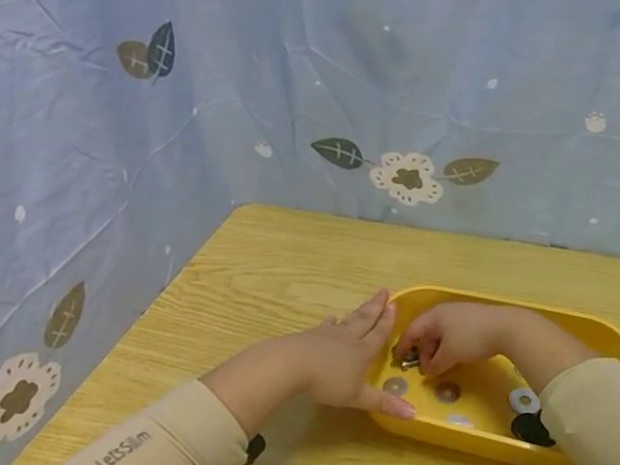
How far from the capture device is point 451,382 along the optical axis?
0.55 m

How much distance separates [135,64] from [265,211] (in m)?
0.28

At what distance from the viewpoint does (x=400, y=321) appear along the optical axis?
558 millimetres

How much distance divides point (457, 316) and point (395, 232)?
28.5 cm

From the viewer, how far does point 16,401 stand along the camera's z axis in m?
0.54

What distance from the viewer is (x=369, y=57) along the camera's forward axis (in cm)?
60.7

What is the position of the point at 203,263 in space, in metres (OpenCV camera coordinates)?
(-0.126, 0.043, 0.752)

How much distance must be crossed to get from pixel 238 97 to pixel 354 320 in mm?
345

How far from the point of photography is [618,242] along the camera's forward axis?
0.64 meters

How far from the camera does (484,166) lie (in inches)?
25.29

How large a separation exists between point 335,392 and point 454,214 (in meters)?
0.35

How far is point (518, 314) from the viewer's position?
455mm

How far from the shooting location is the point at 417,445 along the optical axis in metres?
0.52

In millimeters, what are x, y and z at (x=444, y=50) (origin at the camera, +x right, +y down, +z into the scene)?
(134, -202, 569)

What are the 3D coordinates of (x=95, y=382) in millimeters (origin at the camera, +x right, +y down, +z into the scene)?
(-206, 165, 623)

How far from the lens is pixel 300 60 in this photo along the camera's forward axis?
2.106ft
